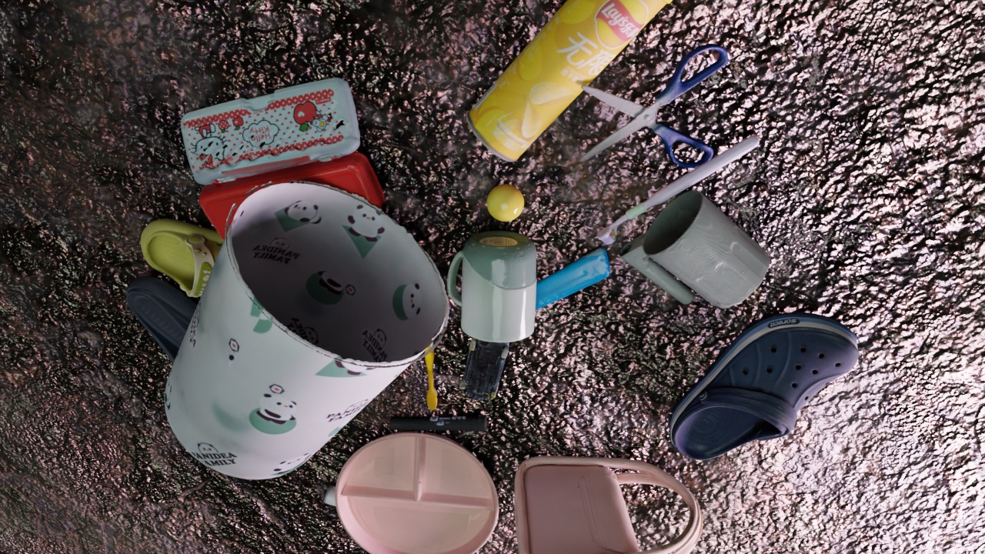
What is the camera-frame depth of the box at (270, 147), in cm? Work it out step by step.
Opposite edges: (191, 172), (360, 130)
True size parallel to the image plane ≈ 18.9 cm
Apparent size = √((360 − 191)² + (172 − 130)²) = 174 px
Focal length ≈ 710 px
Depth = focal length × true size ÷ apparent size = 710 × 18.9 ÷ 174 = 77.1 cm
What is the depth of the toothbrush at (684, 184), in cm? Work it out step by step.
Opposite edges: (600, 240), (756, 136)
True size parallel to the image plane ≈ 19.5 cm
Apparent size = √((756 − 600)² + (240 − 136)²) = 187 px
Depth = focal length × true size ÷ apparent size = 710 × 19.5 ÷ 187 = 74.0 cm
